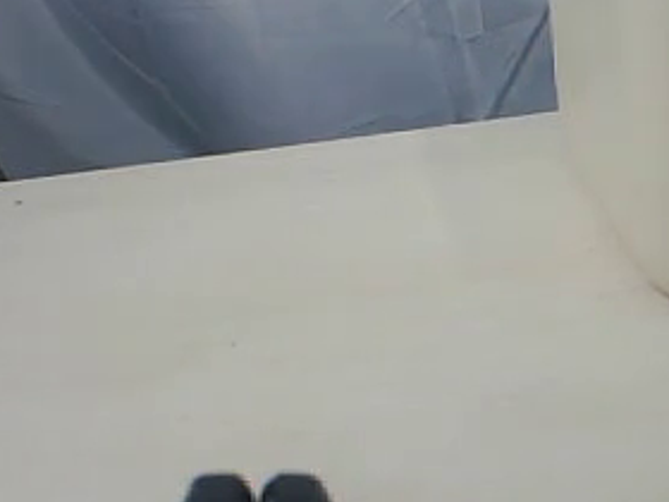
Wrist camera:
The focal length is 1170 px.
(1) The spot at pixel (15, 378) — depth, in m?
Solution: 0.51 m
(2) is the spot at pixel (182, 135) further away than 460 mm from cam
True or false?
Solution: true
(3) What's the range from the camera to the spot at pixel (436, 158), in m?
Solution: 0.66 m
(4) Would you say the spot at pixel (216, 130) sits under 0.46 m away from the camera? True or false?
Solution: false
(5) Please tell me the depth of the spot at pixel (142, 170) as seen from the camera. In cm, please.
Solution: 69 cm
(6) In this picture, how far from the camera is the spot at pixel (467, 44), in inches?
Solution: 33 in
